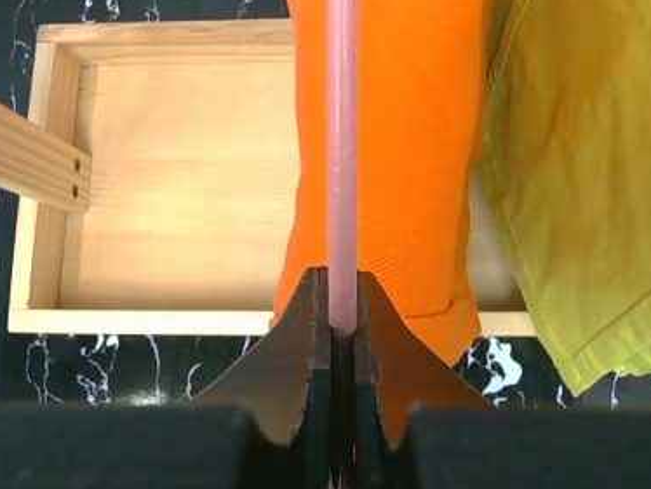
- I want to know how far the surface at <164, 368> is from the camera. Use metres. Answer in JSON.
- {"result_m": 0.537}
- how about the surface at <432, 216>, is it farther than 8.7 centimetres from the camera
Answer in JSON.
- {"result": true}
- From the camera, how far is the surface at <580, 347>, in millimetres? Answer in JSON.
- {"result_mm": 349}
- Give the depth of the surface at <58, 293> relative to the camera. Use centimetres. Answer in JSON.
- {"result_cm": 53.4}
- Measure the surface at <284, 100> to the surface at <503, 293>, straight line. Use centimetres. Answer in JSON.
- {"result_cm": 22.9}
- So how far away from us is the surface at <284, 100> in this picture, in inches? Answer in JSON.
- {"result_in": 21.5}
